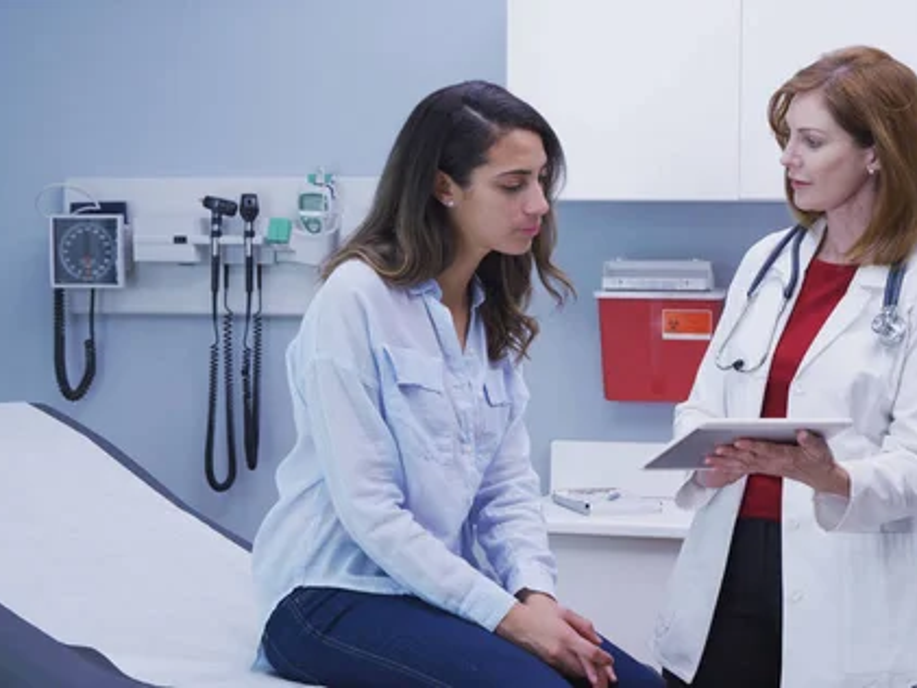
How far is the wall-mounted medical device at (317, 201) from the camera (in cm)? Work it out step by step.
Opposite edges: (316, 170), (319, 234)
Real span ≈ 14.5 cm
Apparent span = √((319 − 316)² + (234 − 170)²) = 64 px
Focal length ≈ 1510 px
Depth = focal length × real span ÷ apparent span = 1510 × 14.5 ÷ 64 = 342.1 cm
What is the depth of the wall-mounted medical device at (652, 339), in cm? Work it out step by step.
Opposite edges: (660, 258), (660, 403)
Real span ≈ 30.7 cm
Apparent span = 403 − 258 = 145 px
Depth = focal length × real span ÷ apparent span = 1510 × 30.7 ÷ 145 = 319.7 cm
